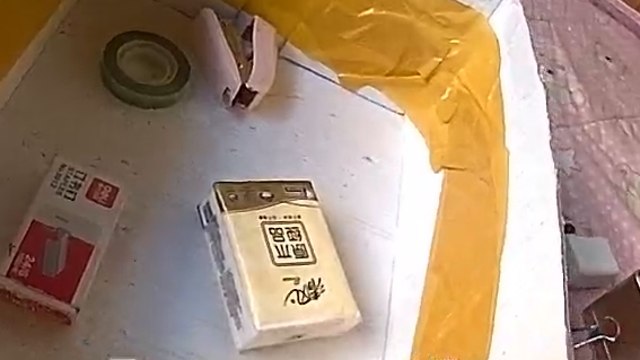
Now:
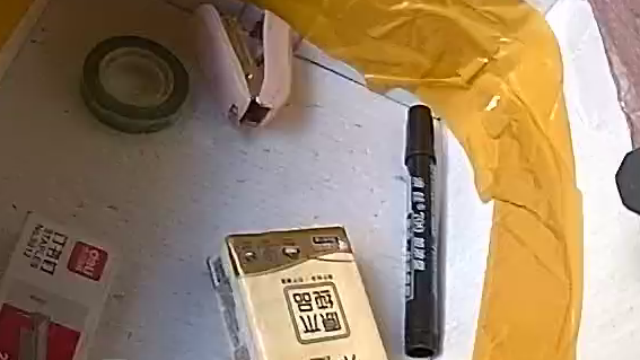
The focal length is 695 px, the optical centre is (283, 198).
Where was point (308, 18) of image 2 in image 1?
[291, 24]
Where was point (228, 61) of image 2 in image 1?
[223, 53]
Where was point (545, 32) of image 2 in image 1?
[488, 32]
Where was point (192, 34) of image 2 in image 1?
[194, 34]
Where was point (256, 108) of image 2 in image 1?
[246, 92]
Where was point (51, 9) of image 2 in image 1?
[77, 8]
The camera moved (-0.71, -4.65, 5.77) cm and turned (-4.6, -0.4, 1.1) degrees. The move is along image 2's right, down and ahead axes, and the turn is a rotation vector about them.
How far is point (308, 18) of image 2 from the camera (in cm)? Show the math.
Same point in image 1: (291, 24)
Lens distortion: small
With the camera's turn undone = (291, 24) rotated by (4.6, 0.4, -1.1) degrees = (292, -37)
Shift in y = -37 − 18 = -55 px
Pixels from centre = -37 − 198 = -235 px
Depth = (focal length × move down − pixels from centre × move ahead) ÷ shift = (695 × (-4.65) − (-235) × 5.77) ÷ (-55) = (-3231.75 − (-1355.95)) ÷ (-55) = -1875.8 ÷ (-55) = 34.1 cm
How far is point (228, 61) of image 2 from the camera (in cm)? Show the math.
Same point in image 1: (223, 53)
Lens distortion: small
With the camera's turn undone = (223, 53) rotated by (4.6, 0.4, -1.1) degrees = (223, -5)
Shift in y = -5 − 61 = -66 px
Pixels from centre = -5 − 198 = -203 px
Depth = (focal length × move down − pixels from centre × move ahead) ÷ shift = (695 × (-4.65) − (-203) × 5.77) ÷ (-66) = (-3231.75 − (-1171.31)) ÷ (-66) = -2060.44 ÷ (-66) = 31.2 cm
